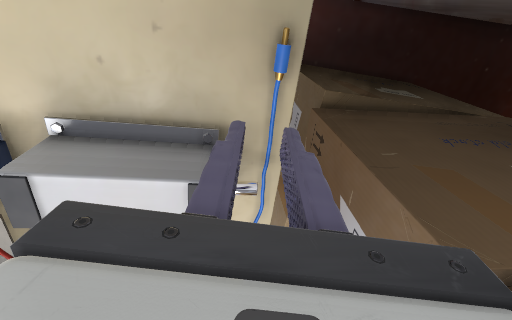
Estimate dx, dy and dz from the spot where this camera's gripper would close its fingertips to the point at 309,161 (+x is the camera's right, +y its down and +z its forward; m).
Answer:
(0.025, 0.018, -0.058)

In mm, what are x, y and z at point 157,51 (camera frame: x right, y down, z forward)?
(-96, -106, 250)

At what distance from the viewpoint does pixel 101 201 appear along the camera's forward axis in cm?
23.3

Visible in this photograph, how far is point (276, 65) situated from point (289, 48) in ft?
0.07

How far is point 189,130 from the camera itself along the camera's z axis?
0.29 metres

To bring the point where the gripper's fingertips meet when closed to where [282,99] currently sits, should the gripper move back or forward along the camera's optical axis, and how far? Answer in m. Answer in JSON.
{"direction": "forward", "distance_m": 0.079}

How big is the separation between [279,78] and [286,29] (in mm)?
45

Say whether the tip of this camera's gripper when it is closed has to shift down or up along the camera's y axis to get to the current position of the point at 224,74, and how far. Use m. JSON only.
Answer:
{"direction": "up", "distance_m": 0.071}

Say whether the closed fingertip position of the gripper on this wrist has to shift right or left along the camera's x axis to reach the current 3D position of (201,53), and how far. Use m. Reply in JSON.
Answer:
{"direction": "left", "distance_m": 0.060}

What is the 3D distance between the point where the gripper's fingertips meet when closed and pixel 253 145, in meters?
0.10

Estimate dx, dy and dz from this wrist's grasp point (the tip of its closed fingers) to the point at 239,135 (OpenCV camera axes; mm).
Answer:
(-17, 1, -34)

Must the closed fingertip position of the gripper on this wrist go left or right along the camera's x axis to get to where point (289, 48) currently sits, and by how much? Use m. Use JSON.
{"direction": "right", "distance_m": 0.027}

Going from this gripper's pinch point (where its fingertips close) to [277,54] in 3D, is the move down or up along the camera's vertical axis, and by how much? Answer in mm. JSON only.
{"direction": "up", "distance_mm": 86}

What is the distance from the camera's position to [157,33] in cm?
24.3

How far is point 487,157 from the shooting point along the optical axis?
47.8 centimetres

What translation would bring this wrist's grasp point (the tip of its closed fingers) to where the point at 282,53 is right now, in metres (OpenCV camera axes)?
(0.020, -0.086, 0.043)

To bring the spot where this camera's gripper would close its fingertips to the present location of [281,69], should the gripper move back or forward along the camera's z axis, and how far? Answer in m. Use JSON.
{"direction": "forward", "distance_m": 0.049}

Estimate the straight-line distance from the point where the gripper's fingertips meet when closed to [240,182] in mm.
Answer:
86

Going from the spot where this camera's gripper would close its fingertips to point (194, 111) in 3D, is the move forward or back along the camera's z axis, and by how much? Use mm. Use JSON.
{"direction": "forward", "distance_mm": 75}
